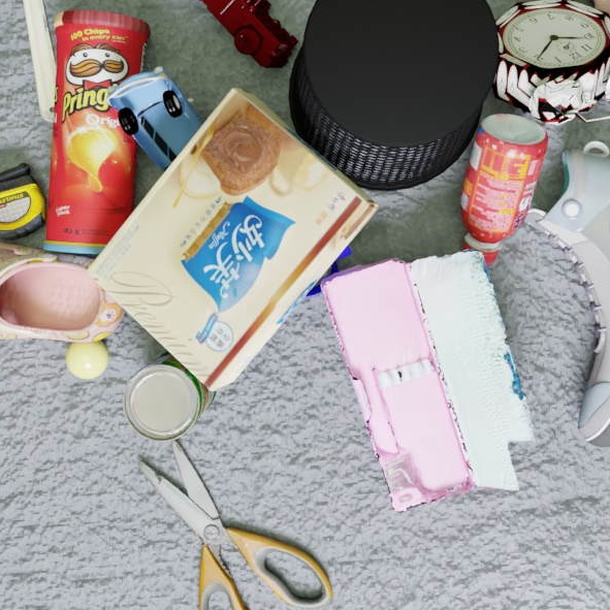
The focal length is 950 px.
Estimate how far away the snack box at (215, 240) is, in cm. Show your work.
Edge pixels: (308, 146), (150, 335)
Physical size parallel to the image plane ≈ 20.8 cm
Size in the image = √((308 - 150)² + (335 - 146)²) = 246 px
Distance from the camera = focal length × physical size / size in the image = 950 × 20.8 / 246 = 80.3 cm
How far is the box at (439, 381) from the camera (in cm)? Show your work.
Edge pixels: (394, 259), (462, 492)
Physical size parallel to the image plane ≈ 21.9 cm
Size in the image = √((462 - 394)² + (492 - 259)²) = 243 px
Distance from the camera = focal length × physical size / size in the image = 950 × 21.9 / 243 = 85.6 cm
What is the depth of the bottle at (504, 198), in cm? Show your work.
Edge pixels: (529, 119), (487, 264)
Physical size parallel to the image plane ≈ 13.6 cm
Size in the image = √((529 - 487)² + (264 - 119)²) = 151 px
Distance from the camera = focal length × physical size / size in the image = 950 × 13.6 / 151 = 85.6 cm
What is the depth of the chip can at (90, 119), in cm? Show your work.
Edge pixels: (102, 12), (91, 255)
Physical size parallel to the image plane ≈ 22.4 cm
Size in the image = √((102 - 91)² + (255 - 12)²) = 243 px
Distance from the camera = focal length × physical size / size in the image = 950 × 22.4 / 243 = 87.6 cm
